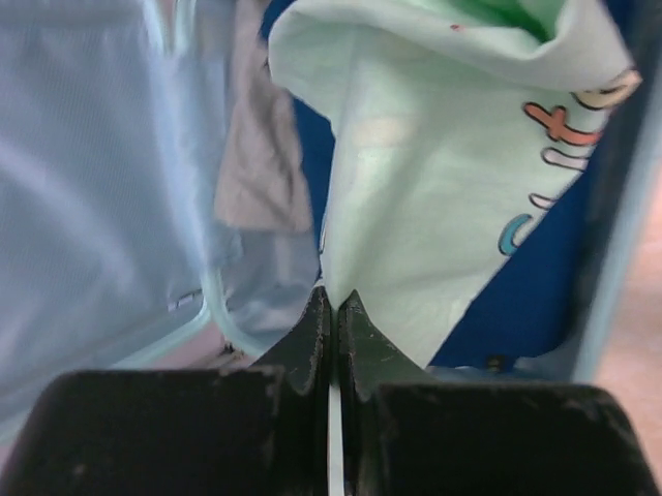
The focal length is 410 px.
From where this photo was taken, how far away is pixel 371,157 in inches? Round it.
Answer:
6 in
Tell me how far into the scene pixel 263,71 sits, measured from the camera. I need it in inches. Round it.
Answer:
16 in
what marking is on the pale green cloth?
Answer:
It has colourful, dark-outlined lettering near one edge.
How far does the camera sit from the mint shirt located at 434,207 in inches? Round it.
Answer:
6 in
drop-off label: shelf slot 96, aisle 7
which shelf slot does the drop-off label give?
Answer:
slot 96
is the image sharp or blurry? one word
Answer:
blurry
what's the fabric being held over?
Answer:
an open blue container
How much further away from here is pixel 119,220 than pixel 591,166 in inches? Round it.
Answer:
6 in
